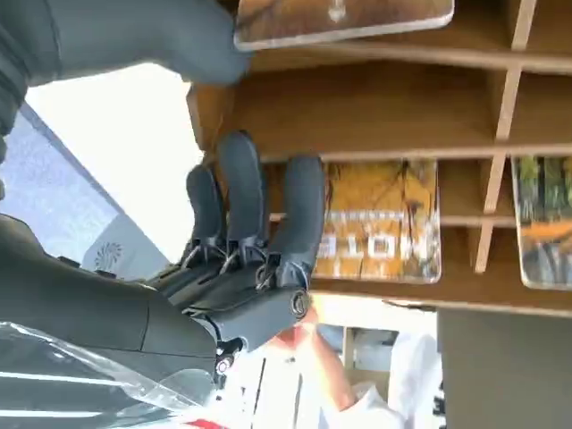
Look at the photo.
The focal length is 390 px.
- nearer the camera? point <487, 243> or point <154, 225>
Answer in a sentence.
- When point <487, 243> and point <154, 225> are compared by distance to the camera, the closer is point <487, 243>.
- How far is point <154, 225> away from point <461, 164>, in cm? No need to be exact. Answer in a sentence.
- The estimated distance from point <461, 164> to point <154, 225> is 36 cm.
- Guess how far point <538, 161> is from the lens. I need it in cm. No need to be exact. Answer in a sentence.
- The estimated depth of point <538, 161> from the camera is 13 cm.
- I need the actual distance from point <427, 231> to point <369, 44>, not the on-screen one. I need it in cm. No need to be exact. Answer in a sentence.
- A straight line from point <427, 231> to point <369, 44> would be 6 cm long.
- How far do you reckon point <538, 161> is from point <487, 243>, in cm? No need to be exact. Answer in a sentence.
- A straight line from point <538, 161> to point <487, 243> would be 3 cm long.
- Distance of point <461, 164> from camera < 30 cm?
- Yes.
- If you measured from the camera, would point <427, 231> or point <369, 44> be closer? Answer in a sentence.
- Point <427, 231> and point <369, 44> differ in depth, and the closer of them is point <369, 44>.
